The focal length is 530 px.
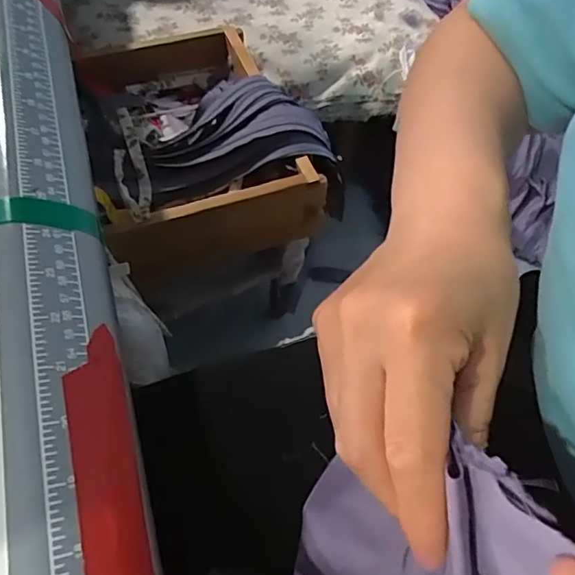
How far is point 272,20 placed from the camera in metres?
0.911

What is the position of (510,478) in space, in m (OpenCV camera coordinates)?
(0.063, 0.054, 0.152)

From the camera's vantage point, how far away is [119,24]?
878mm

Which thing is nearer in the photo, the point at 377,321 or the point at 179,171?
the point at 377,321

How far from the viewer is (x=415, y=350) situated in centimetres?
16.4

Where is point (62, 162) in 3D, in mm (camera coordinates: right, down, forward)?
(-130, -73, 310)

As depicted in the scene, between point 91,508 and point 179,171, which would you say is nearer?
point 91,508

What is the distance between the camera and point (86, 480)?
22.2 centimetres

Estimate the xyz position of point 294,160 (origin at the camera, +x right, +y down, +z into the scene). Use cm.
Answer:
(0.8, -15.2, 63.2)

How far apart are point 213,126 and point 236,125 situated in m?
0.028

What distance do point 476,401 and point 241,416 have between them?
0.959 feet

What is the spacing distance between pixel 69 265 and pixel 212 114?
0.438m

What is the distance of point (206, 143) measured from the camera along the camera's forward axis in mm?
633

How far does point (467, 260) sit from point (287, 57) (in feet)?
2.542

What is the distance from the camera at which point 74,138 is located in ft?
1.083

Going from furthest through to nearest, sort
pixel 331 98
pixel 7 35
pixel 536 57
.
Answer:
pixel 331 98 → pixel 7 35 → pixel 536 57

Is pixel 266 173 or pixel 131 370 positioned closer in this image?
pixel 131 370

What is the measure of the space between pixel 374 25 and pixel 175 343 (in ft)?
2.303

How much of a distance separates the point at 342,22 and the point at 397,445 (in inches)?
35.71

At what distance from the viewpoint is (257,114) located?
2.115 ft

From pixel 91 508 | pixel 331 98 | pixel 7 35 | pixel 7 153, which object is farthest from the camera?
pixel 331 98

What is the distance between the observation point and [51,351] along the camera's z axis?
0.242m

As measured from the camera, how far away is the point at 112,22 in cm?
87.5
